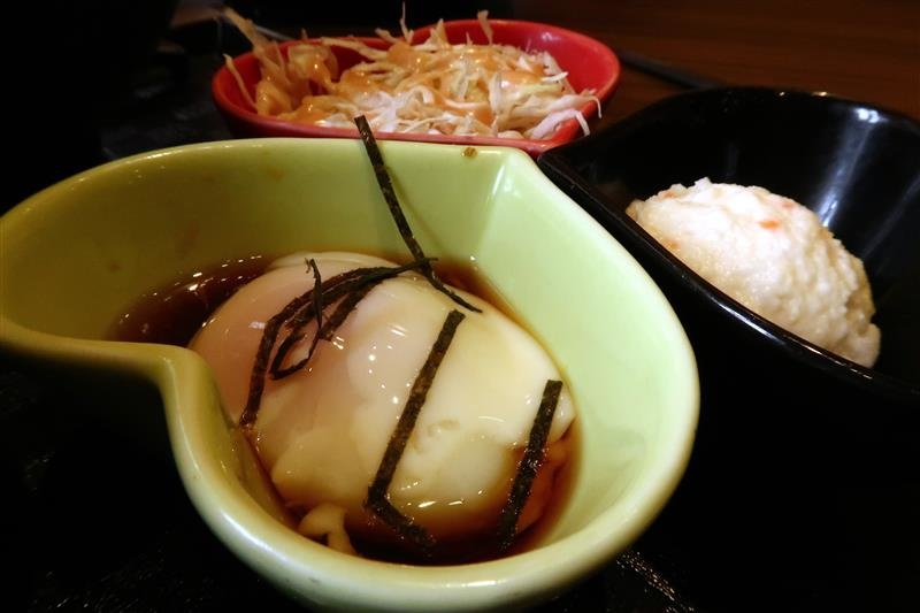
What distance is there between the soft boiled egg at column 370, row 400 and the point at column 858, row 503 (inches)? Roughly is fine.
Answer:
About 3 inches.
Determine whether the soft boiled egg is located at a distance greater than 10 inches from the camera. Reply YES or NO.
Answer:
NO.
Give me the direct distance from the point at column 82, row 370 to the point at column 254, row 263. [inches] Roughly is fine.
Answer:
About 2 inches.
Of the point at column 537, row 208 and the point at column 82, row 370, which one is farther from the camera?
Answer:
The point at column 537, row 208.
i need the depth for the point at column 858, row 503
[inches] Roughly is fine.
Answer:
About 5 inches.
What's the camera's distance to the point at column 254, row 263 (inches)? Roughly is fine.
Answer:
About 6 inches.
